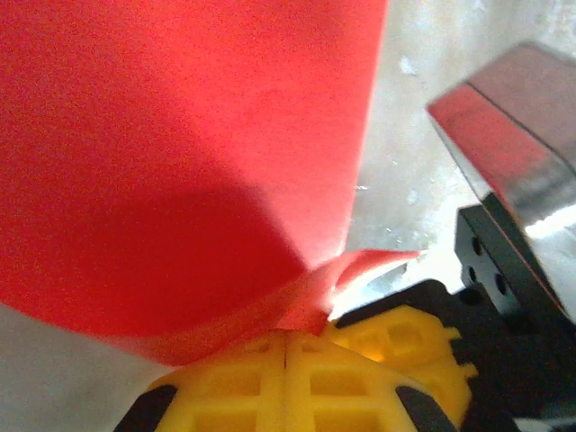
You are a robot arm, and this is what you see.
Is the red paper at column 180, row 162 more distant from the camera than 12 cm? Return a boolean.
false

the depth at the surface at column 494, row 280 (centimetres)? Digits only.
10.9

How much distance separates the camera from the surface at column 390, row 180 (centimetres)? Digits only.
12.9

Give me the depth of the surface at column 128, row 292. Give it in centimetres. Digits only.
6.8

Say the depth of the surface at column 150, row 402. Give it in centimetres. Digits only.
5.9

